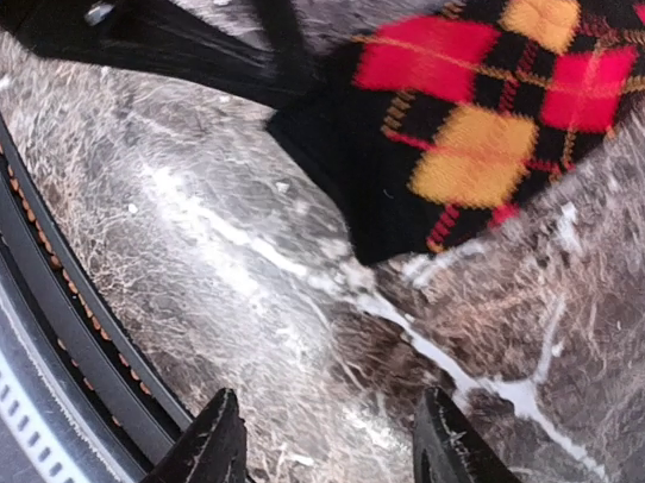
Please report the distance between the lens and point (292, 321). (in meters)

0.158 meters or so.

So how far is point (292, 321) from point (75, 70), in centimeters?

Straight line: 17.4 centimeters.

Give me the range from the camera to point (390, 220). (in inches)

Roughly 5.9 inches from the viewpoint.

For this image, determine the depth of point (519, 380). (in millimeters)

About 143 millimeters from the camera.

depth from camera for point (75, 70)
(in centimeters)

17.9 centimeters.

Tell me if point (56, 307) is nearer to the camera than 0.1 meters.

no

